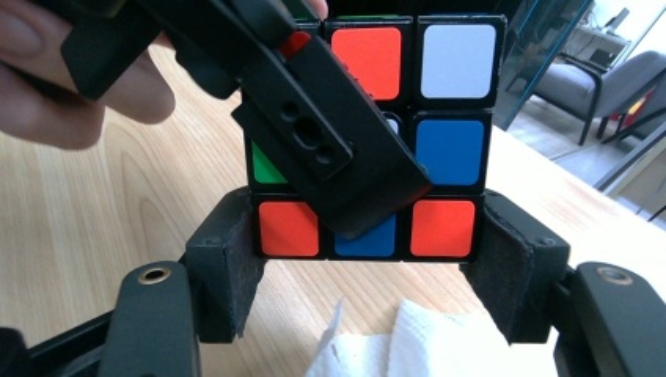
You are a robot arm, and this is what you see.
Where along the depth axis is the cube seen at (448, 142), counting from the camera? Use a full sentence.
The photo places the cube seen at (448, 142) at a depth of 7.9 centimeters.
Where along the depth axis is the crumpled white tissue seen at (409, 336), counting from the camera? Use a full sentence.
The photo places the crumpled white tissue seen at (409, 336) at a depth of 18.5 centimeters.
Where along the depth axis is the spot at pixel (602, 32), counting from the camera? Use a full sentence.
The photo places the spot at pixel (602, 32) at a depth of 302.2 centimeters.
